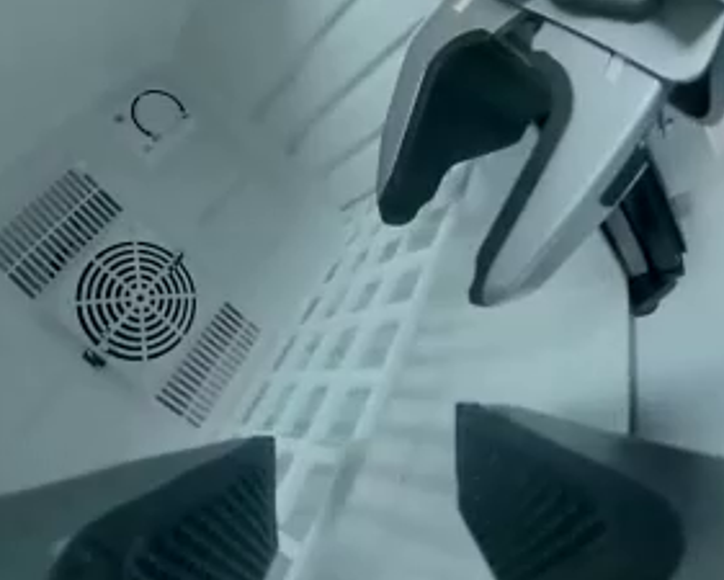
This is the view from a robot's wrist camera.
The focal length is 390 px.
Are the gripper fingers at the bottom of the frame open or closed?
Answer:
Open, with a gap between them.
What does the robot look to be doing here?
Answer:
Reaching into a pale, vented enclosure, exact task unclear.
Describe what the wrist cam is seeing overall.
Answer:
A tinted, tilted view of a pale enclosure with a circular grille, slotted vents and a white grid-like rack. Two dark ribbed gripper fingers come in from the bottom corners. Another grey and black gripper-like device reaches in from the upper right.
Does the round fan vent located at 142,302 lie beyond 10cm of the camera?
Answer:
yes
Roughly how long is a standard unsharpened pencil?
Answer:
About 19 cm, or 7.5 inches.
